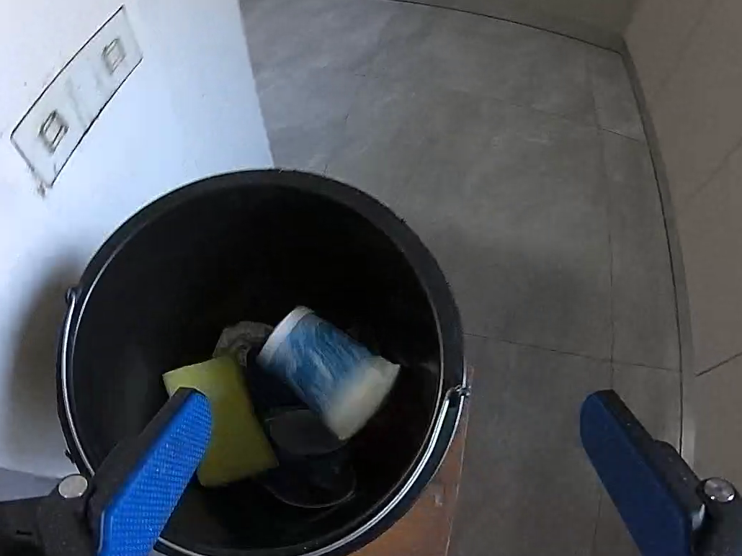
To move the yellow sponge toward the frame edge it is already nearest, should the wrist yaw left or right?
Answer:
Right.
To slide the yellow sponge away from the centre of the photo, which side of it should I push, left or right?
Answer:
Right.
